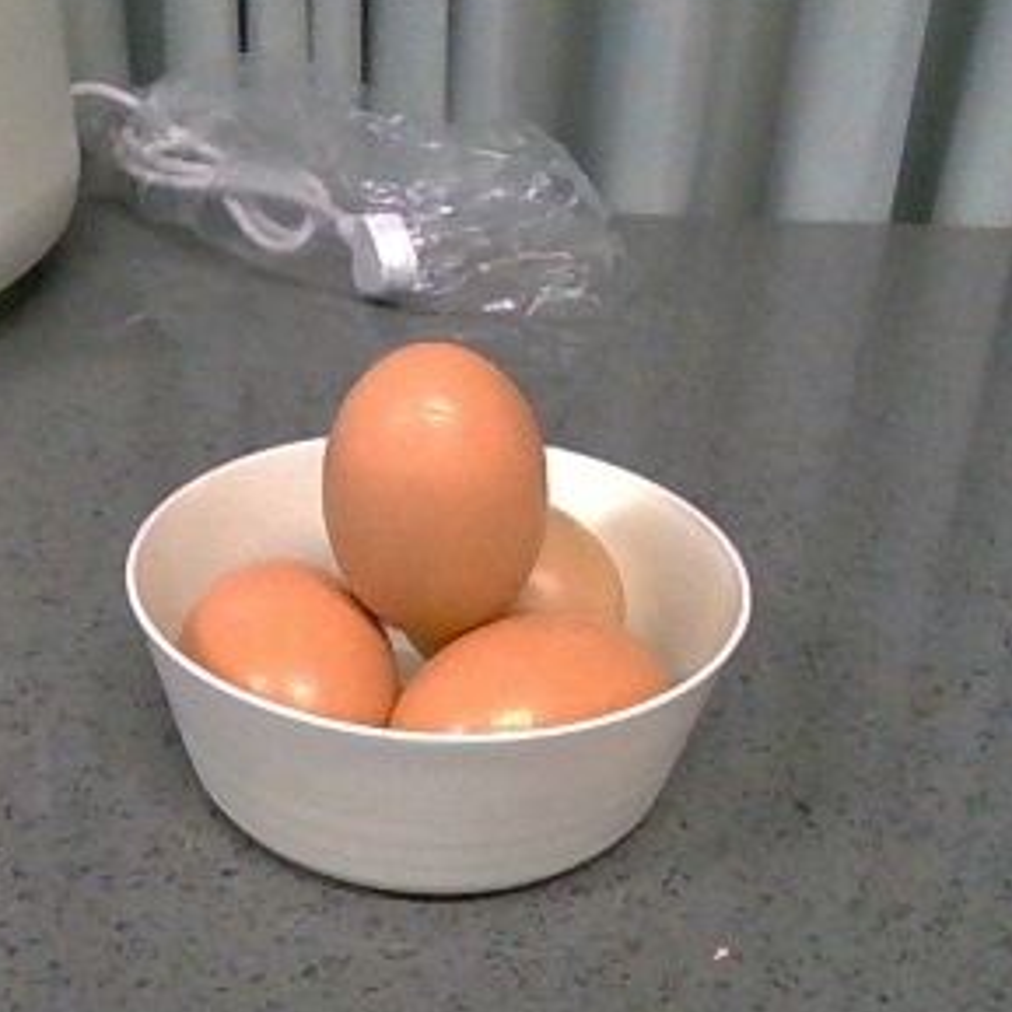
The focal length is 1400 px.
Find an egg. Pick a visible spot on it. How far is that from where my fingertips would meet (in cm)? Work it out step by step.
Where the fingertips would meet: pixel (463, 926), depth ≈ 10.0 cm
Egg: pixel (274, 628), depth ≈ 26.0 cm
Ahead = object depth − fingertip depth = 26.0 − 10.0 = 16.0 cm
Right of the fingertips ≈ -2.2 cm
Down from the fingertips ≈ -2.0 cm
Total distance = √(ahead² + right² + down²) = √(16.0² + (-2.2)² + (-2.0)²) = 16.3 cm
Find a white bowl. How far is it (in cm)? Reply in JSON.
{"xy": [376, 807], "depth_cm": 23.3}
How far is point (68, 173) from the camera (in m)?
0.533
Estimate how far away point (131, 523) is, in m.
0.382
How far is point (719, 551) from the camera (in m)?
0.278
